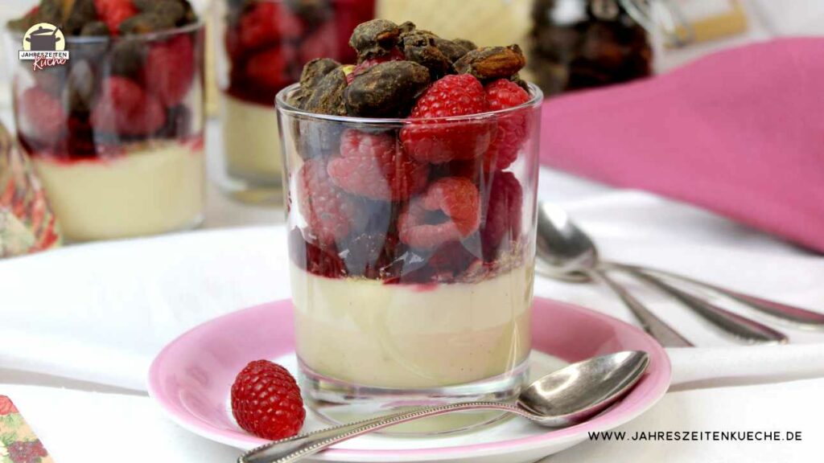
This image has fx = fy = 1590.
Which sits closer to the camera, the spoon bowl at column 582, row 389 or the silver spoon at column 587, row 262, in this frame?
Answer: the spoon bowl
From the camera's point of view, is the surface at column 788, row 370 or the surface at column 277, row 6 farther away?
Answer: the surface at column 277, row 6
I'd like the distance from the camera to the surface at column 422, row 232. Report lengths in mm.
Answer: roughly 427 mm
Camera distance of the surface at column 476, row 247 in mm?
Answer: roughly 437 mm
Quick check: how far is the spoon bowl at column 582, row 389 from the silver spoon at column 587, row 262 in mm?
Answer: roughly 143 mm
